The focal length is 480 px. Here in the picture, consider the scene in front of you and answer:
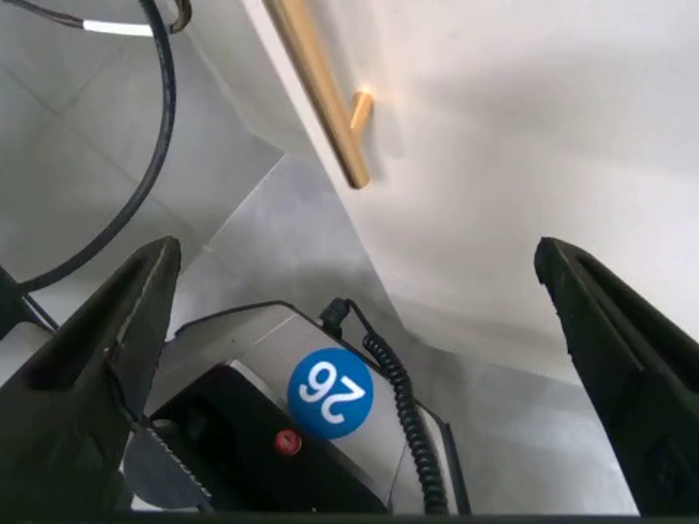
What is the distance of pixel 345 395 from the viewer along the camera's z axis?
608 millimetres

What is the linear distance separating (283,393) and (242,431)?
0.232ft

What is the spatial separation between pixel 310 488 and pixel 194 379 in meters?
0.220

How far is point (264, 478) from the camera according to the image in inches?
22.88

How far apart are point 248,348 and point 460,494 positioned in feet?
1.073

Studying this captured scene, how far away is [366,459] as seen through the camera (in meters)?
0.582

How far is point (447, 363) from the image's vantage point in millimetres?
699

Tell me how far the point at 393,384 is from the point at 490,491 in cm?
19.8

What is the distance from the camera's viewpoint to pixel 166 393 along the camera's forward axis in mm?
649

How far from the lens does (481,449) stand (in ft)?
2.132

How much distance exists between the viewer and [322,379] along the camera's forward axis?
619 millimetres

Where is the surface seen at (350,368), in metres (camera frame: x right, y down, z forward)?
(0.000, 0.139, 0.619)

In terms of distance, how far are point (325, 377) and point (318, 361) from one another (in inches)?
0.92

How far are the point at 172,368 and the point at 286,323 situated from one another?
0.588 ft

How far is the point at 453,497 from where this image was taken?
1.861 ft

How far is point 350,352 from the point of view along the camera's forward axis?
62.7 cm

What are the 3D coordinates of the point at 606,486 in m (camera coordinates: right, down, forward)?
(0.317, 0.278, 0.598)

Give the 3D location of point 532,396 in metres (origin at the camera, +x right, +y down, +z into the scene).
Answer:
(0.248, 0.183, 0.657)
